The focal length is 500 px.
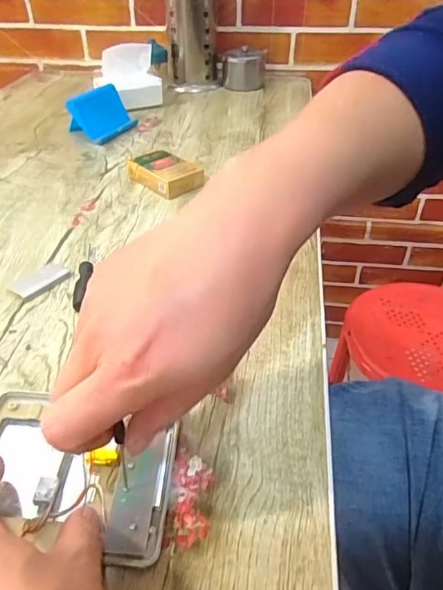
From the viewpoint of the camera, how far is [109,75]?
2.750 ft

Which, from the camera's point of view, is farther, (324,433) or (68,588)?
(324,433)

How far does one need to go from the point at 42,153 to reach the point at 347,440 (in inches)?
21.74

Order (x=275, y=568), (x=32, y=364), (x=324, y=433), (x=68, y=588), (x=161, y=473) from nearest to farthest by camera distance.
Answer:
(x=68, y=588), (x=275, y=568), (x=161, y=473), (x=324, y=433), (x=32, y=364)

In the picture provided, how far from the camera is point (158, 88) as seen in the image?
0.847 metres

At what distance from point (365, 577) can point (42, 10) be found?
109.1 centimetres

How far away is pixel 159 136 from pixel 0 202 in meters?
0.279

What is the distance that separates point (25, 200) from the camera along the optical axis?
0.585m

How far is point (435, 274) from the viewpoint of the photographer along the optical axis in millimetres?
1321

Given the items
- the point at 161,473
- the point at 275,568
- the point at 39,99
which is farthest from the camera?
the point at 39,99

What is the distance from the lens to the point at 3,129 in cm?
76.5

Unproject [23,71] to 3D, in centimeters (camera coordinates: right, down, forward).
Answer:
(-44.5, -50.1, 107.2)

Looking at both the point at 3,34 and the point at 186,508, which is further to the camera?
the point at 3,34

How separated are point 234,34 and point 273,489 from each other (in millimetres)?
933

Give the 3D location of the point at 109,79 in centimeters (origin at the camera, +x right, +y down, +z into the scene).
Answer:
(-19.7, -37.8, 84.4)

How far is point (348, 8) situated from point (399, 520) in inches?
35.69

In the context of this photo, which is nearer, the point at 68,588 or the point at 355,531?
the point at 68,588

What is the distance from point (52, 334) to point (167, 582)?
214mm

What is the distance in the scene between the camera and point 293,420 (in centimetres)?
34.2

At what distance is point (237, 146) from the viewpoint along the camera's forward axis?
70.6 centimetres

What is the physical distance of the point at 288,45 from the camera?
99.3 centimetres

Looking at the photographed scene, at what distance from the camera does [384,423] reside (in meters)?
0.461

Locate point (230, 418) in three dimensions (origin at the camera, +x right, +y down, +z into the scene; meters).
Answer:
(0.005, 0.082, 0.341)
